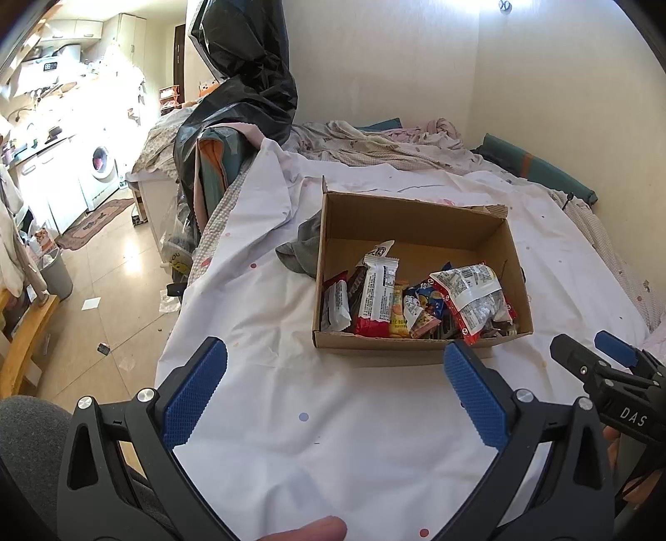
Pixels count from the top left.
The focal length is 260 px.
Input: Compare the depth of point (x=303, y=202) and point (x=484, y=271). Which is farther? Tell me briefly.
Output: Point (x=303, y=202).
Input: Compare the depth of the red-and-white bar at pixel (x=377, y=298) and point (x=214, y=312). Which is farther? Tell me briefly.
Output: Point (x=214, y=312).
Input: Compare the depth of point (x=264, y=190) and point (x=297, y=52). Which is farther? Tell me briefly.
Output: Point (x=297, y=52).
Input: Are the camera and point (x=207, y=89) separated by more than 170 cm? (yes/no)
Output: no
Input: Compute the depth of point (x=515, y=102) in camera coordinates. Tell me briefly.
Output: 109.1 cm.
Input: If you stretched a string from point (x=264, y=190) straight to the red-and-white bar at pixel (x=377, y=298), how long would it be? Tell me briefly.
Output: Around 39.9 cm.
